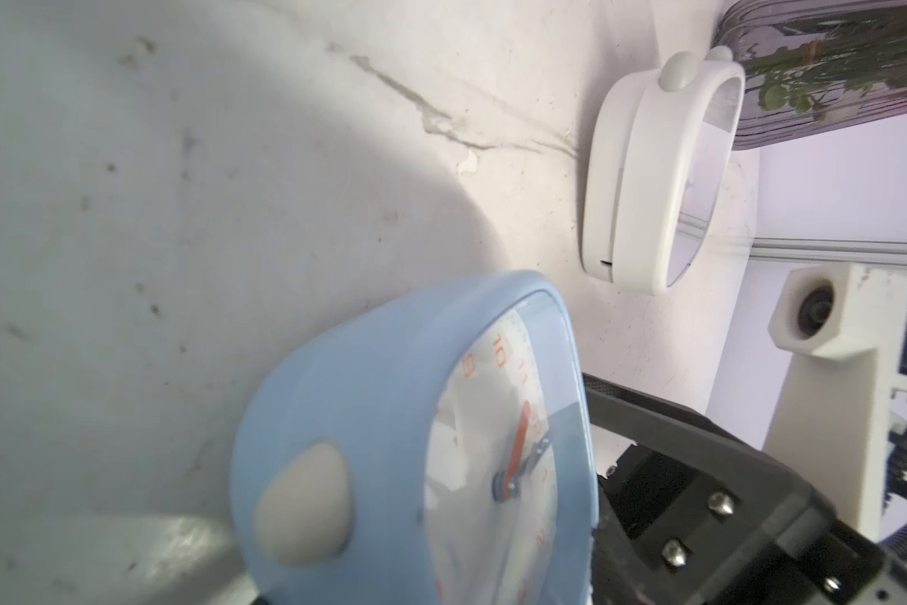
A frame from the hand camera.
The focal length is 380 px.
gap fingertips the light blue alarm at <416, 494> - 5.2 cm.
